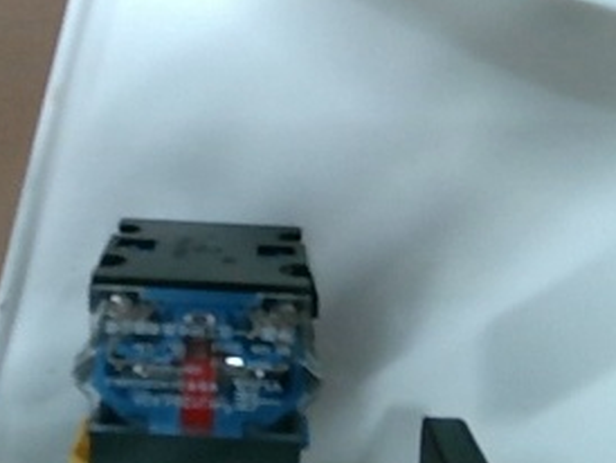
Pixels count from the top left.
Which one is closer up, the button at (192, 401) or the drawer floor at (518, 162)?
the button
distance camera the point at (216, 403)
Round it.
0.14 m
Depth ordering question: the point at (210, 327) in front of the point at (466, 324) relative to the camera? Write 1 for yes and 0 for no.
1
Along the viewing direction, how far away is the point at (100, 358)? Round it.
0.14 m
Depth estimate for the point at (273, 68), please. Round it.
0.15 m
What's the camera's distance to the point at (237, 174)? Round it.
0.16 m
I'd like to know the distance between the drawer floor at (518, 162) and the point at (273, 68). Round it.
0.05 m
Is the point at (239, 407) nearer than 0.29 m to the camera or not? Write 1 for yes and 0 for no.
1
